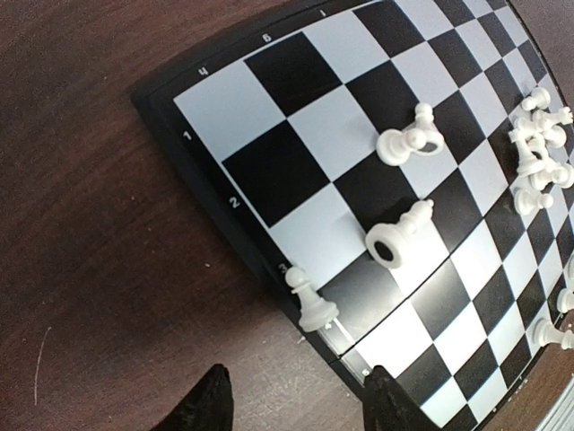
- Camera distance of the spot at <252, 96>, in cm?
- roughly 11.3 centimetres
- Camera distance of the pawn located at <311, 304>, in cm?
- roughly 11.0 centimetres
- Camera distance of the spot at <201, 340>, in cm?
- roughly 12.6 centimetres
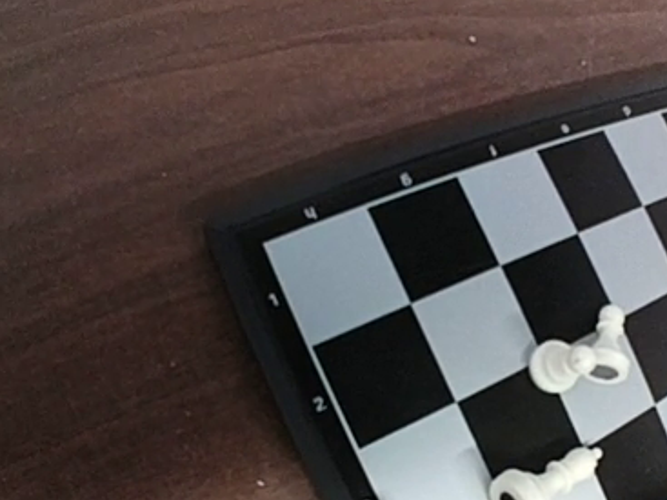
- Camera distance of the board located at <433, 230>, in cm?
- roughly 18.5 centimetres
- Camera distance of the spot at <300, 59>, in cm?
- roughly 21.6 centimetres
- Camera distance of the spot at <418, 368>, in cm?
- roughly 17.2 centimetres
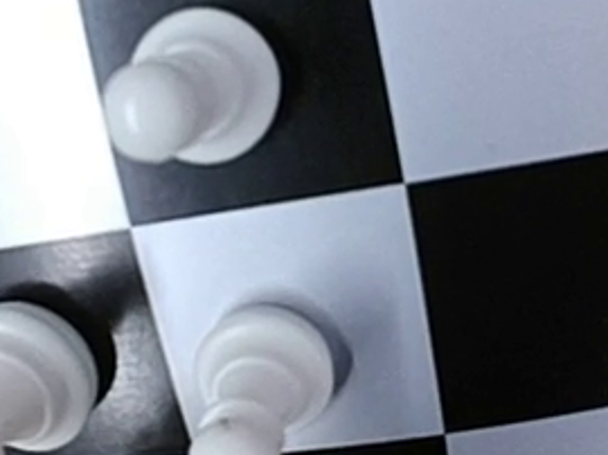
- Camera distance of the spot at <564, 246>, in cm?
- roughly 8.1 centimetres
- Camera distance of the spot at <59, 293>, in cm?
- roughly 9.0 centimetres
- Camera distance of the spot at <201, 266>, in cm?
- roughly 8.7 centimetres
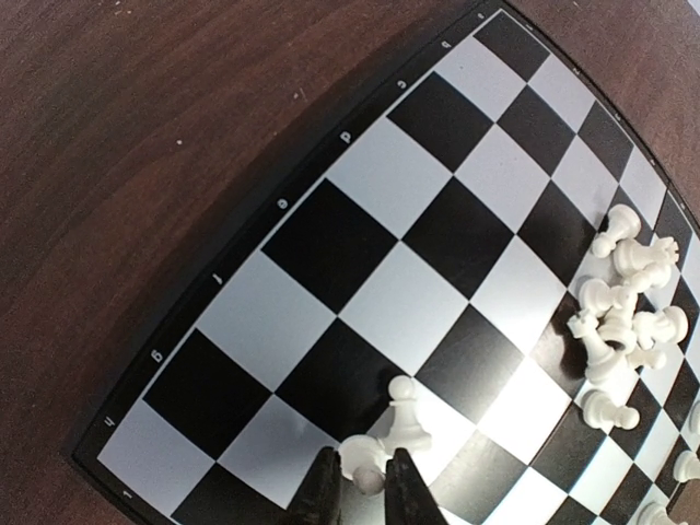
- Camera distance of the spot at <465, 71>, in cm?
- roughly 13.0 centimetres
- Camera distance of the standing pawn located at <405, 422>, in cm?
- roughly 10.6 centimetres
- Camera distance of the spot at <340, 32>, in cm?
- roughly 14.1 centimetres
